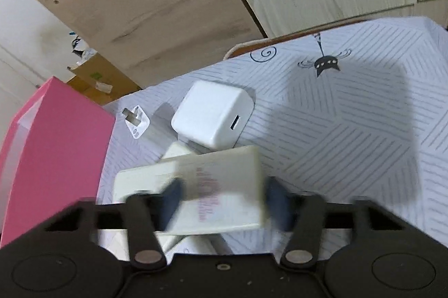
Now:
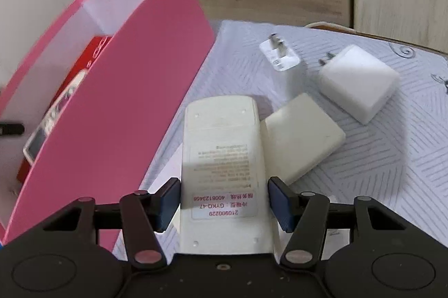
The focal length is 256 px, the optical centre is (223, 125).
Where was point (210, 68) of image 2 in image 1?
[113, 147]
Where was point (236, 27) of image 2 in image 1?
[128, 101]
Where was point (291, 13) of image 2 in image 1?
[208, 49]
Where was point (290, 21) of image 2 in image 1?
[211, 56]
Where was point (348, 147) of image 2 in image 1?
hidden
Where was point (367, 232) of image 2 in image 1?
on the gripper
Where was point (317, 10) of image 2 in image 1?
[228, 35]
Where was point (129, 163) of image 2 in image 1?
hidden
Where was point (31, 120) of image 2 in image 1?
hidden
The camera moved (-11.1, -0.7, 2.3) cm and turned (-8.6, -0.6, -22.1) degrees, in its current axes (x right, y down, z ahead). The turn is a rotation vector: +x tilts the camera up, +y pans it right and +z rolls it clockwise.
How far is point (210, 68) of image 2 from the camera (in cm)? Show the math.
Same point in image 1: (113, 147)
Lens distortion: too large to triangulate
Estimated depth ~ 26.9 cm
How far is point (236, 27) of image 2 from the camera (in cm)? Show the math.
Same point in image 1: (128, 101)
Lens distortion: too large to triangulate
Estimated depth ~ 29.5 cm
